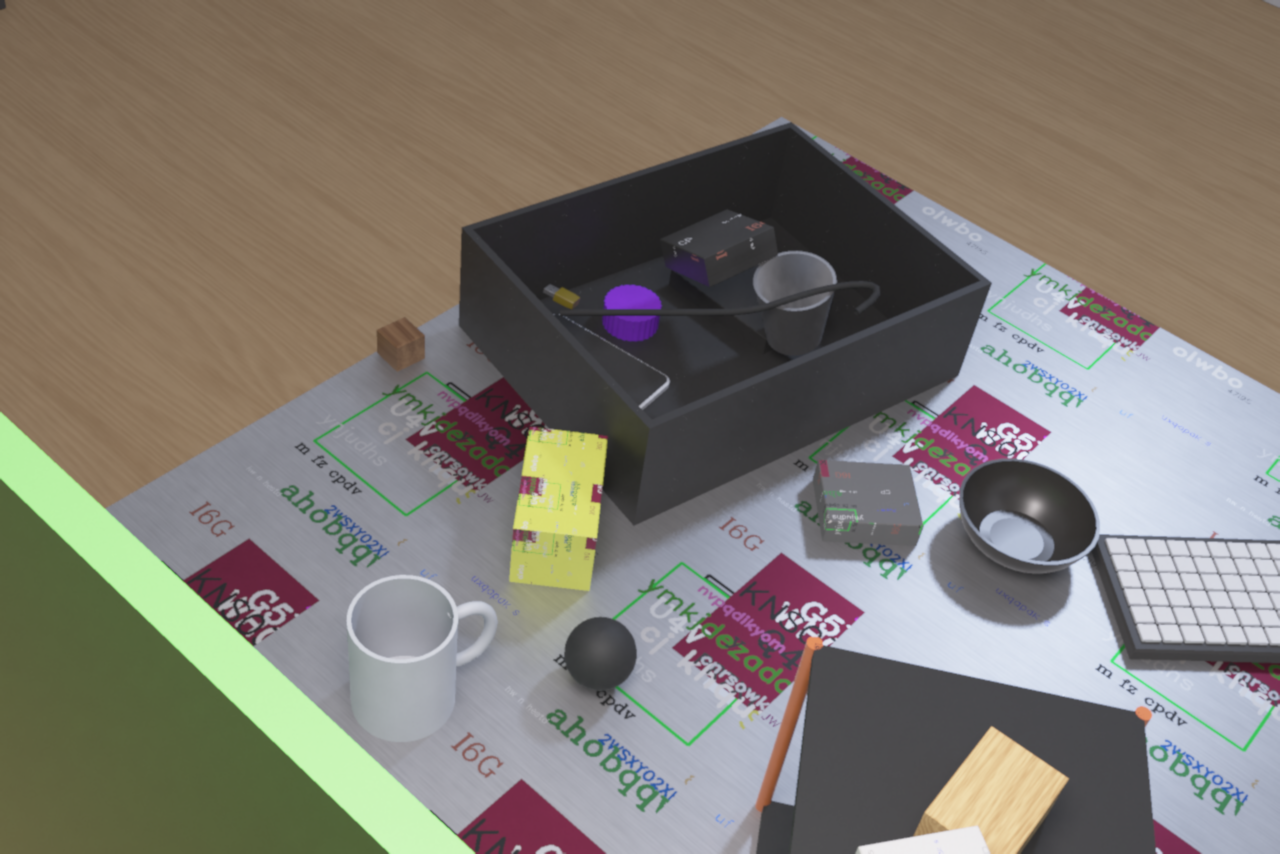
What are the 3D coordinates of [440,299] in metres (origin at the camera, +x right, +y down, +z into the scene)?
(-0.392, -0.251, 2.840)

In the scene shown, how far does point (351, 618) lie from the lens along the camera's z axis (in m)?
1.035

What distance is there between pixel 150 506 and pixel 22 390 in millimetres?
1497

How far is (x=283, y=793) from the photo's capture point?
532 millimetres

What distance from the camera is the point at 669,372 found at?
4.587 ft

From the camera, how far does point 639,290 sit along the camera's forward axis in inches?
56.76

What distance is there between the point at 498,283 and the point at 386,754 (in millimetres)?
447

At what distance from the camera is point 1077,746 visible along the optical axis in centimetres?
89.9

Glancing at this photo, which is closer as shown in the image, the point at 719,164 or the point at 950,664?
the point at 950,664

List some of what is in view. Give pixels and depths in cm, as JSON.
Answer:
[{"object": "mug", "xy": [408, 633], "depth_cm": 110.9}, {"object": "box", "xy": [558, 509], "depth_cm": 116.8}]

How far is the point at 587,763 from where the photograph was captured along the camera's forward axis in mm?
1083

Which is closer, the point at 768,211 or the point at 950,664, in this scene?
the point at 950,664

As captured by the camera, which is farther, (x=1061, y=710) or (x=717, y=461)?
(x=717, y=461)

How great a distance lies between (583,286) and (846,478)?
1.182 ft

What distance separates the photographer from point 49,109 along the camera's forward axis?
314.4cm

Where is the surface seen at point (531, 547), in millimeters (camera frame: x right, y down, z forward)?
(-87, 97, 1165)

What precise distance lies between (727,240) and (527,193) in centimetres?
182.3

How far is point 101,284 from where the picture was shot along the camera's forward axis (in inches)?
108.72
